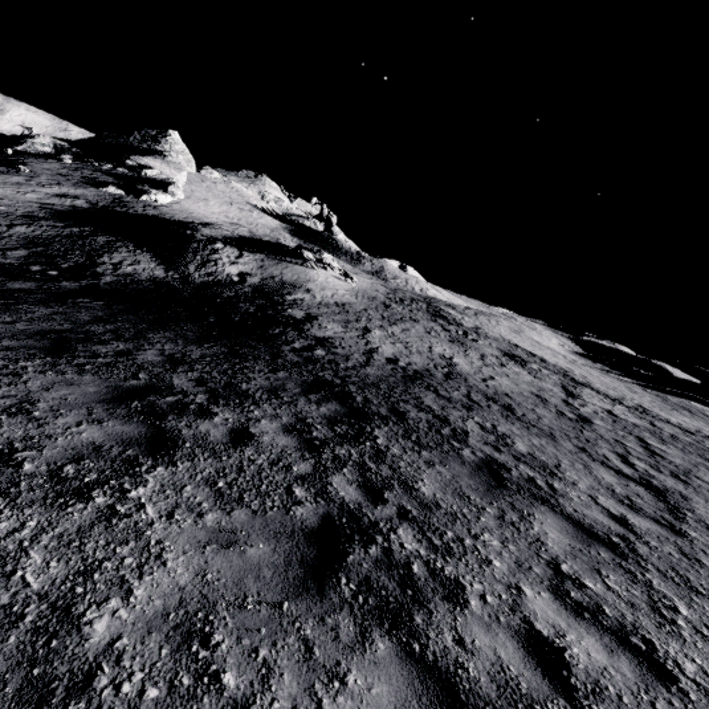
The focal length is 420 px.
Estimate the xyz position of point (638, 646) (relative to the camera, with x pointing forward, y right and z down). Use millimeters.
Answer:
(4037, 2506, 2581)

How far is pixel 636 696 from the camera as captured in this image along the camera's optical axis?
3449 millimetres

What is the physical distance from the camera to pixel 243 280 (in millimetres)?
25505

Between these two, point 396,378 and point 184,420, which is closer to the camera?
point 184,420

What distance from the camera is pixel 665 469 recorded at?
36.1 ft

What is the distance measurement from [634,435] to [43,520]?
16.0m

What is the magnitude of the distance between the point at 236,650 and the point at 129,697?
0.65 metres

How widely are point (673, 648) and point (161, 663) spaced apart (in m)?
4.46

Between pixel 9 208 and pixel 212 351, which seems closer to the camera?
pixel 212 351

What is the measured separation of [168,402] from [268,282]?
2079 centimetres

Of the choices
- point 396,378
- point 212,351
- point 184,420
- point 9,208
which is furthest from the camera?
point 9,208

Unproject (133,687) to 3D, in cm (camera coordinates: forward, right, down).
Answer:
(234, -122, 182)

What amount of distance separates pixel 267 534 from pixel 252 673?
140 cm

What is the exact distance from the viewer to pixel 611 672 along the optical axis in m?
3.61

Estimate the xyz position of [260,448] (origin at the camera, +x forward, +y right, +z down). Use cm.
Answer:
(576, -129, 127)

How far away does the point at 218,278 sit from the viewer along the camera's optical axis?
2427cm

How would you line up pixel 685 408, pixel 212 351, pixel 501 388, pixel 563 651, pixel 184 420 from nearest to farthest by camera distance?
pixel 563 651
pixel 184 420
pixel 212 351
pixel 501 388
pixel 685 408

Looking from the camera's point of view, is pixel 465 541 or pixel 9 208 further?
pixel 9 208

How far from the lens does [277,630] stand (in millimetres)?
2997

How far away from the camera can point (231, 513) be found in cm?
415

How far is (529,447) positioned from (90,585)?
8562 millimetres

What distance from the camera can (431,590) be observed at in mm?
3893

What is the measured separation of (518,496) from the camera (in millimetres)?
6563
